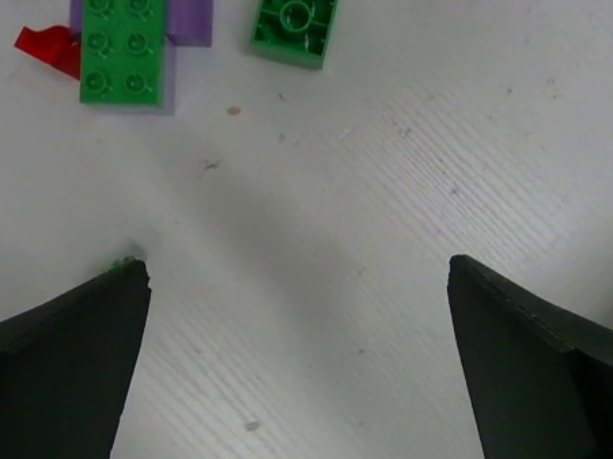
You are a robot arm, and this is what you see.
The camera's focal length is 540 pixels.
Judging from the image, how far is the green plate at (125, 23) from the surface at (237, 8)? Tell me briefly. Best guess: 52 mm.
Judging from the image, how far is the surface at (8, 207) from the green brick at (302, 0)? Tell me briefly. Best guess: 160 mm.
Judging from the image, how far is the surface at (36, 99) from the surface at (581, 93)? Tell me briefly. Best guess: 250 mm.
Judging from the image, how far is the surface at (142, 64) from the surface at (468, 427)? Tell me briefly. Best guess: 214 mm.
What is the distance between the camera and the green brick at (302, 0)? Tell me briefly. Roughly 221 mm from the viewpoint.
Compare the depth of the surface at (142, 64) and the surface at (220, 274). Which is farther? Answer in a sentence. The surface at (220, 274), it's more distant.
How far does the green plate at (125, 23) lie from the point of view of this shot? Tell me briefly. Depth: 211 mm.
